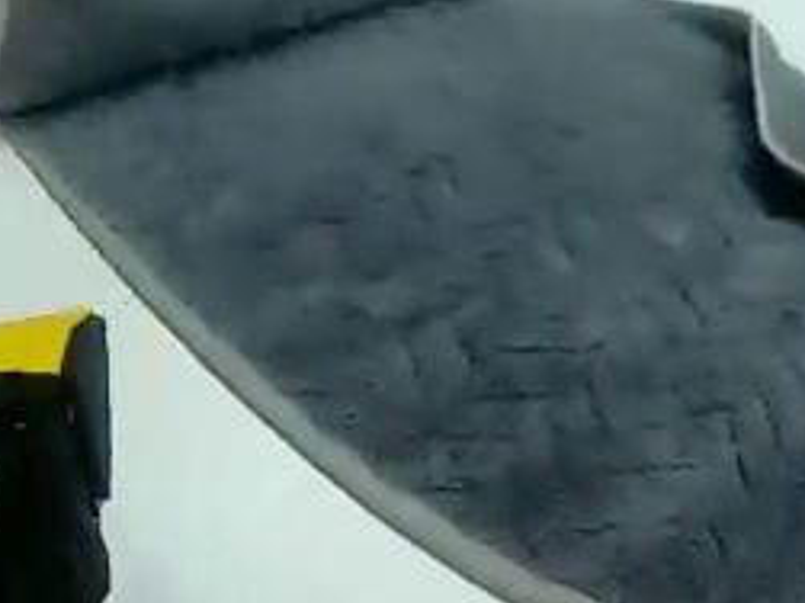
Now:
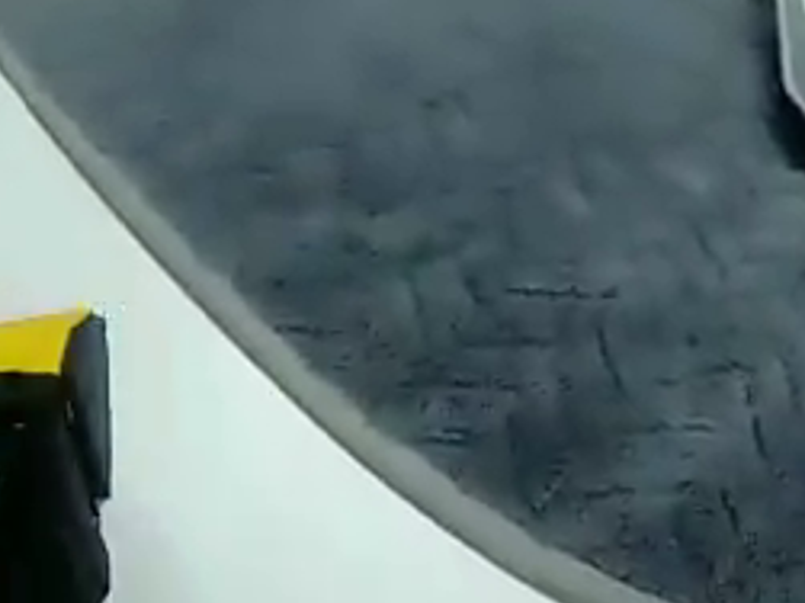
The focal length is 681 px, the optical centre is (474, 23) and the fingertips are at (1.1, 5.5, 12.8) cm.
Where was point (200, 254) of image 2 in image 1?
[210, 325]
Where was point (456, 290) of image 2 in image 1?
[452, 350]
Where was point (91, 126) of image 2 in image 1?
[101, 205]
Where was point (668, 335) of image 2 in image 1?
[653, 382]
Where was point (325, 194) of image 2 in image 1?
[324, 264]
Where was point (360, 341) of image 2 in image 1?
[364, 401]
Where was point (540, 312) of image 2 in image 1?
[531, 367]
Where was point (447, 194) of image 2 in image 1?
[439, 258]
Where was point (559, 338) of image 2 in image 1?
[550, 390]
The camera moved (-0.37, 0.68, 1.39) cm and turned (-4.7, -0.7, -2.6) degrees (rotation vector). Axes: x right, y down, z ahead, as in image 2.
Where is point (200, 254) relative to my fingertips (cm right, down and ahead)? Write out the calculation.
Match in image 1: (210, 325)
Lens distortion: too large to triangulate
Estimated depth: about 17.1 cm
Right of the camera: about -7.6 cm
Down from the camera: about 6.5 cm
Offset = (right, down, depth) - fingertips = (-7.6, 6.5, 17.1) - (1.1, 5.5, 12.8) = (-8.7, 1.0, 4.3) cm
Is that point where the fingertips would close? no
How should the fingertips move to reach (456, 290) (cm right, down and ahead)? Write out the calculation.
Match in image 1: (452, 350)
Lens distortion: too large to triangulate
Estimated depth: about 17.4 cm
Right of the camera: about -0.5 cm
Down from the camera: about 7.2 cm
Offset = (right, down, depth) - fingertips = (-0.5, 7.2, 17.4) - (1.1, 5.5, 12.8) = (-1.6, 1.7, 4.6) cm
Is that point where the fingertips would close? no
